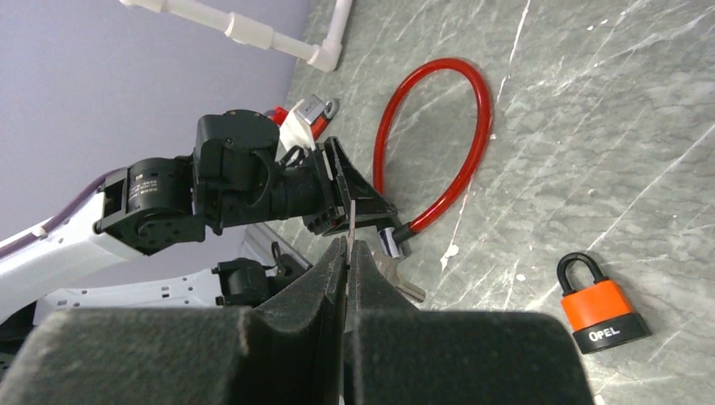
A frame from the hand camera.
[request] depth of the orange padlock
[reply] approx. 0.258 metres
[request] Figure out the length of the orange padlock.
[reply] approx. 0.069 metres
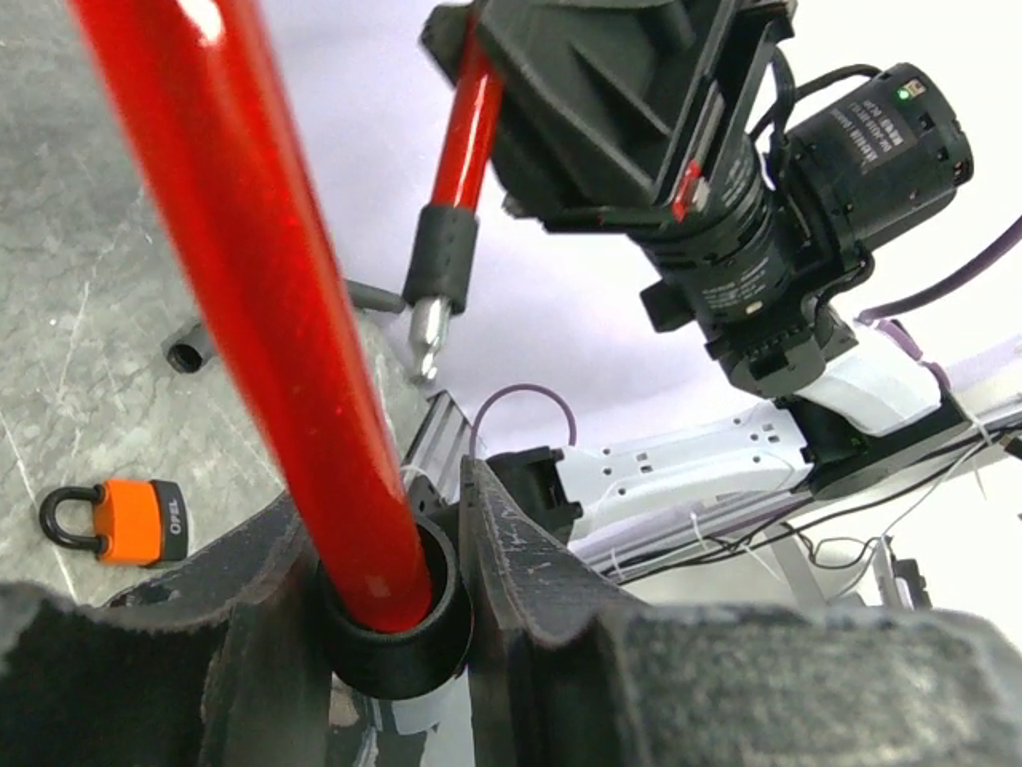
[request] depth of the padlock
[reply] approx. 0.352 metres
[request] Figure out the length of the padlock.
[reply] approx. 0.071 metres
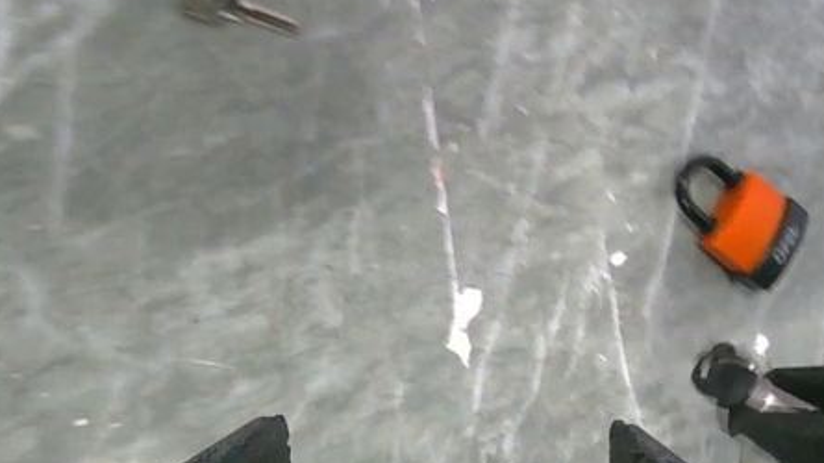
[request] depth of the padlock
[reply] approx. 0.380 metres
